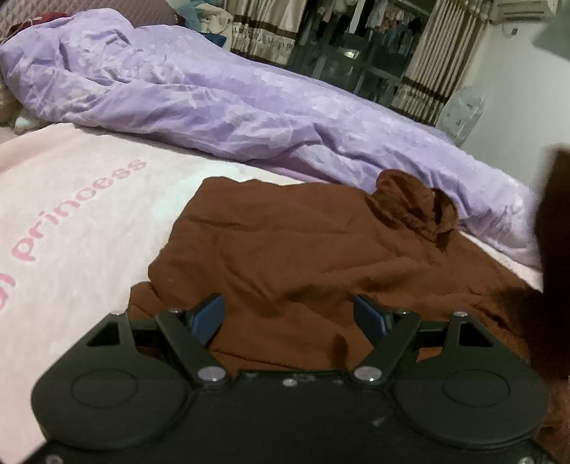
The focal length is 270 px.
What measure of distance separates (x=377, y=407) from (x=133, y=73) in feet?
2.138

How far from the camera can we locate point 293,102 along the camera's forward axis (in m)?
0.539

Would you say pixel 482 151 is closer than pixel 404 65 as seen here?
Yes

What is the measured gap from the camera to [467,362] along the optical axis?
5.4 cm

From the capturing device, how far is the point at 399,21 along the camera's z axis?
209.0 centimetres

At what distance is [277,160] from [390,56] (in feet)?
10.336

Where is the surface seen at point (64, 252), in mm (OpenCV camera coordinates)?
(-199, 19, 168)

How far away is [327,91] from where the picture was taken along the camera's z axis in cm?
65.7

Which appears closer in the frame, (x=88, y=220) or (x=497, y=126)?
(x=88, y=220)

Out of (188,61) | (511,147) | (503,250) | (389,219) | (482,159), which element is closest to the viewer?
(389,219)

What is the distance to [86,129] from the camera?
321 mm

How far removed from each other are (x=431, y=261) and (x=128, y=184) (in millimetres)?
372

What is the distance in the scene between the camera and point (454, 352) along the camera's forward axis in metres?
0.060

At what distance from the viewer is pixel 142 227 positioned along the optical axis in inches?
8.82

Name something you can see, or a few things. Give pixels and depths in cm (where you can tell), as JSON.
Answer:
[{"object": "lilac duvet", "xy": [249, 107]}, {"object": "dark brown strip", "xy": [556, 250]}, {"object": "pink bed sheet", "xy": [71, 214], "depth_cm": 19.9}, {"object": "brown shirt", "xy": [292, 257]}]

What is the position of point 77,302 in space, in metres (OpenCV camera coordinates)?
(-0.160, 0.053, 0.144)

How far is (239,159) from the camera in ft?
1.213

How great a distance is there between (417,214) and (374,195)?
0.219 feet
